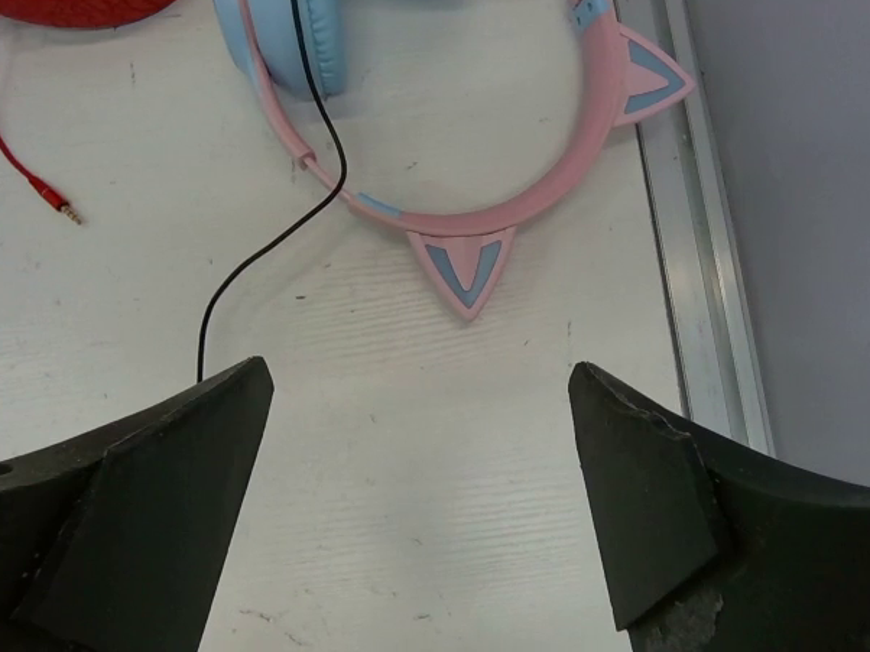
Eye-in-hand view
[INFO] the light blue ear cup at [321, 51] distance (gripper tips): 17.8 centimetres
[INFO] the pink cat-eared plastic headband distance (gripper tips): 21.9 centimetres
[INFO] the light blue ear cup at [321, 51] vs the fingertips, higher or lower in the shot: higher
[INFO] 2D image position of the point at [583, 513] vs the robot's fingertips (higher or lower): lower
